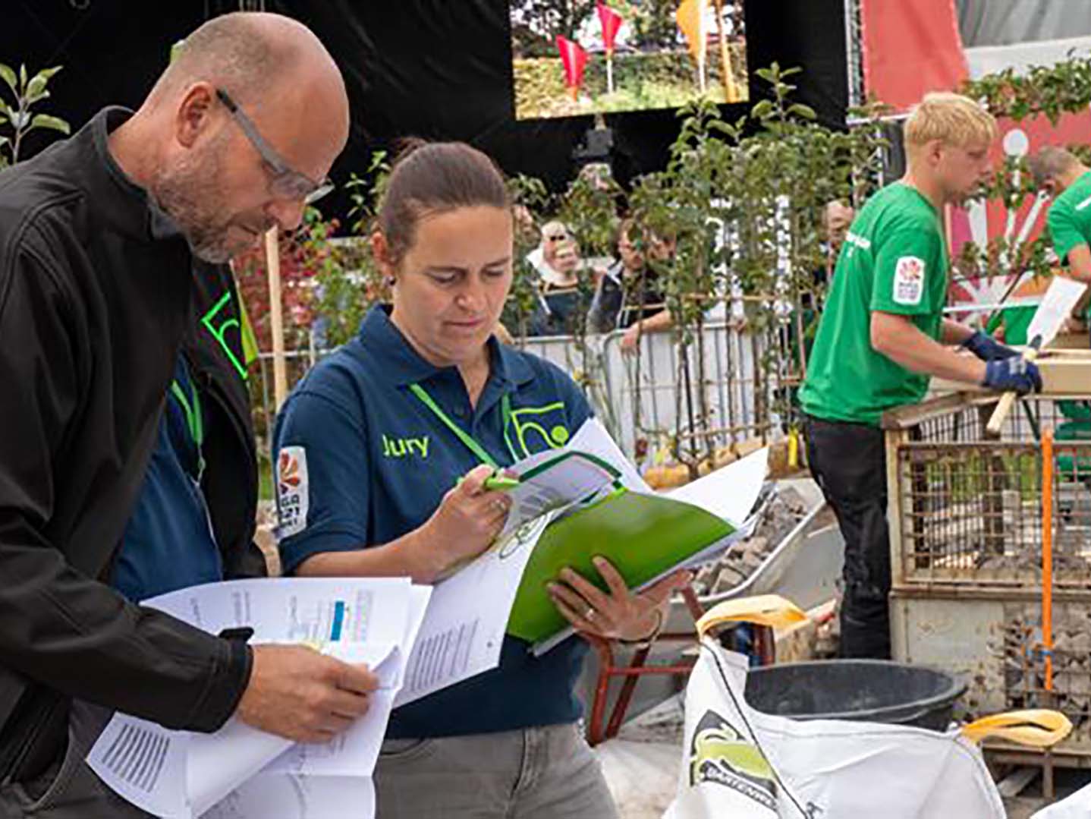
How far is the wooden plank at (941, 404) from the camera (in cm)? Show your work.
Opposite edges: (884, 428), (1000, 394)
Physical size ≈ 30.2 cm
Size in pixels = √((1000 − 884)² + (428 − 394)²) = 121 px
Focal length ≈ 1900 px
Distance = focal length × physical size ÷ size in pixels = 1900 × 30.2 ÷ 121 = 474.2 cm
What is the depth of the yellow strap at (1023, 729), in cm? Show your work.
Opposite edges: (960, 728), (1073, 728)
Physical size ≈ 15.5 cm
Size in pixels = 1073 − 960 = 113 px
Distance = focal length × physical size ÷ size in pixels = 1900 × 15.5 ÷ 113 = 260.6 cm
